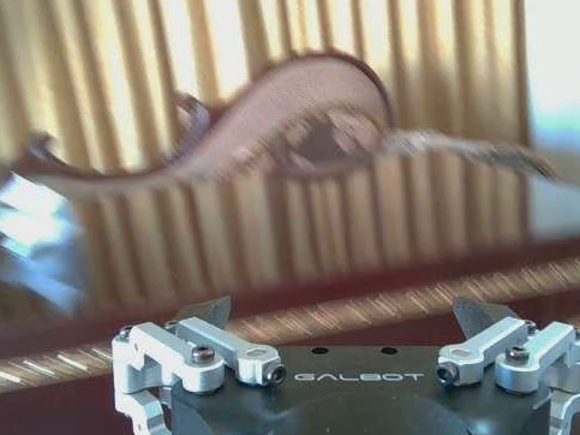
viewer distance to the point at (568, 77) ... 1.80 m
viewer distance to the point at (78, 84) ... 2.31 m
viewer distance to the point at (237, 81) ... 2.30 m
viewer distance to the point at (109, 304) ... 0.34 m
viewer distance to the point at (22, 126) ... 2.35 m
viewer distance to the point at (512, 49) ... 2.43 m
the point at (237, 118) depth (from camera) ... 1.86 m
